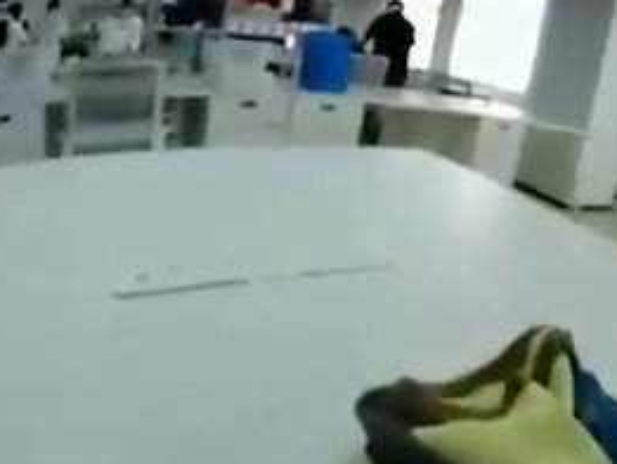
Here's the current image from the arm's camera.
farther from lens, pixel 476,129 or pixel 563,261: pixel 476,129
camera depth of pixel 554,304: 0.5 meters
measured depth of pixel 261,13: 5.8 meters
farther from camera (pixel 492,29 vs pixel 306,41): pixel 492,29
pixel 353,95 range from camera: 2.6 meters
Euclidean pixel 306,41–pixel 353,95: 0.5 meters
